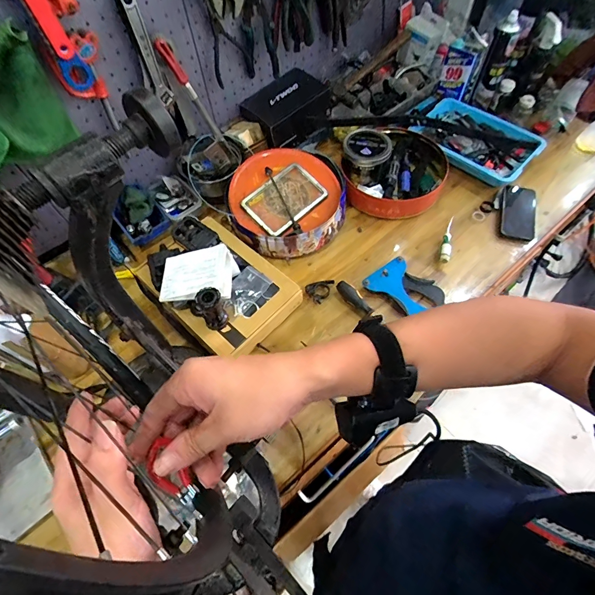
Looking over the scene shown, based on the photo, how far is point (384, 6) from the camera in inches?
38.65

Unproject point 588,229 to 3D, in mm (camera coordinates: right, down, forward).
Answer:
(1495, -348, 1827)

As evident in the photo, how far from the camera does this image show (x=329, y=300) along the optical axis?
2.656ft

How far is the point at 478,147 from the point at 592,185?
398 mm

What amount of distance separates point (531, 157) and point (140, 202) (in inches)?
43.07

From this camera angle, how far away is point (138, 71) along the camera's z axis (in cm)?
74.1

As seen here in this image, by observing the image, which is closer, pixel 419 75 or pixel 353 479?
pixel 353 479

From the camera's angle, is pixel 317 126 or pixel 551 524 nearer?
pixel 551 524

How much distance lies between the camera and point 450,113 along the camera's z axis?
3.567ft

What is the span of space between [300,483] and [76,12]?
0.927 meters

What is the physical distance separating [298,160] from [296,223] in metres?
0.181

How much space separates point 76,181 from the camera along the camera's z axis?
0.923 ft

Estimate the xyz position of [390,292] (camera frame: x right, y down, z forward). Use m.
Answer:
(0.209, -0.010, 0.796)

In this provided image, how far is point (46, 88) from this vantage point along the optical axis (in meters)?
0.636

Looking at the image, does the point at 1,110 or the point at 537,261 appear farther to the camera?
the point at 537,261

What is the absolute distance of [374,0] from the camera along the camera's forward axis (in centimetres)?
96.5

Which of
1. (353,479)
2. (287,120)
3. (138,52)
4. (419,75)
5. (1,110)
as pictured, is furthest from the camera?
(419,75)

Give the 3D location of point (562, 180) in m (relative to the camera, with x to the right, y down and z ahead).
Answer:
(0.799, -0.354, 1.072)

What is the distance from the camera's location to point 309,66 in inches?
39.60

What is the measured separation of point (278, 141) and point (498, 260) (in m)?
0.650

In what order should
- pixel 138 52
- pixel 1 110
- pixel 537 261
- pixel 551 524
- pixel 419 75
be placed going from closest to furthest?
pixel 551 524 → pixel 1 110 → pixel 138 52 → pixel 419 75 → pixel 537 261

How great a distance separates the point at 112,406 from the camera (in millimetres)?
333

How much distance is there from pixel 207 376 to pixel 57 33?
0.675 m
